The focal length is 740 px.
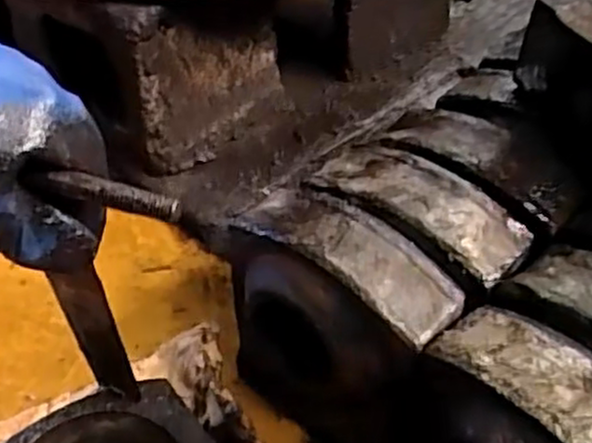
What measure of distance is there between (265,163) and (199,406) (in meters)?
0.304

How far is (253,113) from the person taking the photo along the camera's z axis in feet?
2.666

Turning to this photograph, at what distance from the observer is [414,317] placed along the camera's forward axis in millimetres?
447

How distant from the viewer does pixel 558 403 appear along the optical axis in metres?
0.391

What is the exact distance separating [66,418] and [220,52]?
0.394 m

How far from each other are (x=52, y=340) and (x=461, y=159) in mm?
382

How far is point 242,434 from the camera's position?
0.508 meters

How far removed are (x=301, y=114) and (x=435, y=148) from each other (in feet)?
1.034

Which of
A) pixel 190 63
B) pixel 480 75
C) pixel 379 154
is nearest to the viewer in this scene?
pixel 379 154

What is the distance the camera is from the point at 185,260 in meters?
0.713

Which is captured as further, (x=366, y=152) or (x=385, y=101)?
(x=385, y=101)

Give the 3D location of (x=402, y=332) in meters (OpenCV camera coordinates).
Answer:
(0.063, 0.066, 0.439)

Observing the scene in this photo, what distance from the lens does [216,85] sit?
760 millimetres

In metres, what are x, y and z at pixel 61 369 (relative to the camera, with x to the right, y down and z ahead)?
(-0.201, 0.127, 0.633)

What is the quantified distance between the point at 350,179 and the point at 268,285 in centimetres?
9.9

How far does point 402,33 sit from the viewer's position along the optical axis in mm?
863

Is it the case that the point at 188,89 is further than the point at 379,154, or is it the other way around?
the point at 188,89

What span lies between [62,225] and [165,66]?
38.6 centimetres

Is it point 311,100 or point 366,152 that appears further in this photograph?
point 311,100

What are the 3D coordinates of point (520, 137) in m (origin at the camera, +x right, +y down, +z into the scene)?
(0.165, -0.062, 0.548)

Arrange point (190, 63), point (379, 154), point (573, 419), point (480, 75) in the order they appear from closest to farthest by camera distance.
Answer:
point (573, 419) → point (379, 154) → point (480, 75) → point (190, 63)

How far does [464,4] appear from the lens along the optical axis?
970 mm

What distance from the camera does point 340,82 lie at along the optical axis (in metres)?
0.853
